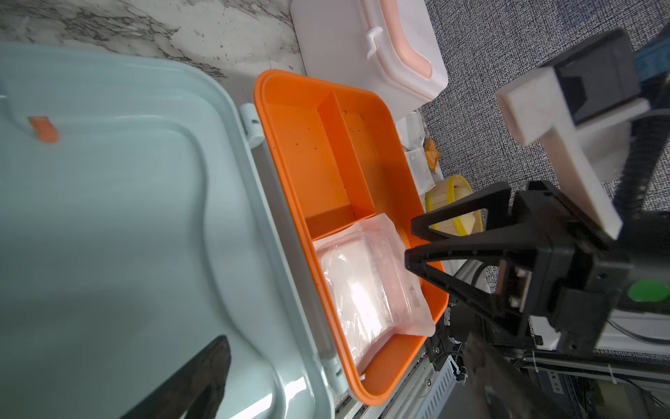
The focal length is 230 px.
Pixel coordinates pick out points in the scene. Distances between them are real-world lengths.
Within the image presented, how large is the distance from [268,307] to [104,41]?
10.02 inches

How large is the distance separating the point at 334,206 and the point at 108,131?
138 mm

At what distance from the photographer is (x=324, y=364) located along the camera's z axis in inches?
5.19

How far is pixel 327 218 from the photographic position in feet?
0.612

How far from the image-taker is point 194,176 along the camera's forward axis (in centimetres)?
13.1

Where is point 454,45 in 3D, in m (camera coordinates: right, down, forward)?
(0.317, -0.446, 0.662)

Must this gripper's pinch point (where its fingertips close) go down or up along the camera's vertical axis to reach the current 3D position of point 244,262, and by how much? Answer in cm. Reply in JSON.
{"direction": "up", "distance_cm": 2.4}

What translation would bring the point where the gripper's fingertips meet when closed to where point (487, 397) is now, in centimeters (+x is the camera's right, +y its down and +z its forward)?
(4.9, 0.8, -1.6)

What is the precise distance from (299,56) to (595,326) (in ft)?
1.383

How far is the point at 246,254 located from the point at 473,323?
439mm

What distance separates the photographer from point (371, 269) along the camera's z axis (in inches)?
7.68

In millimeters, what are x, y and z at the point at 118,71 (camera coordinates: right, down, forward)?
(-105, -62, 109)

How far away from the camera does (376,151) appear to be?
0.816ft

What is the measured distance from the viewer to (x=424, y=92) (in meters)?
0.328

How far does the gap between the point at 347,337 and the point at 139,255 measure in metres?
0.129

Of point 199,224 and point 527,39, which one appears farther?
point 527,39

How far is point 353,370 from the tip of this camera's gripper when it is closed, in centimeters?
5.4

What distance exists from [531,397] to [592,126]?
0.376 ft

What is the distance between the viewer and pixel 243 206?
13.6 centimetres

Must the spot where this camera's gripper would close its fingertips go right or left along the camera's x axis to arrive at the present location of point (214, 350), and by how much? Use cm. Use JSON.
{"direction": "left", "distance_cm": 4.6}

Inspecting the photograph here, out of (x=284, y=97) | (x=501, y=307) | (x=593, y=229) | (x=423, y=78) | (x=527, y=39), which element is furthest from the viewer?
(x=527, y=39)

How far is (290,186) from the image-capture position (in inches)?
5.40

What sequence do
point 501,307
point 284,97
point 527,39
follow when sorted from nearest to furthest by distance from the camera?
1. point 501,307
2. point 284,97
3. point 527,39

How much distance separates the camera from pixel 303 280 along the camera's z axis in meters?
0.139

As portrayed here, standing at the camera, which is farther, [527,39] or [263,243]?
[527,39]

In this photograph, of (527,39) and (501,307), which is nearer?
(501,307)

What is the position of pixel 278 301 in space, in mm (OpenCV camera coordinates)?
(-37, 48, 135)
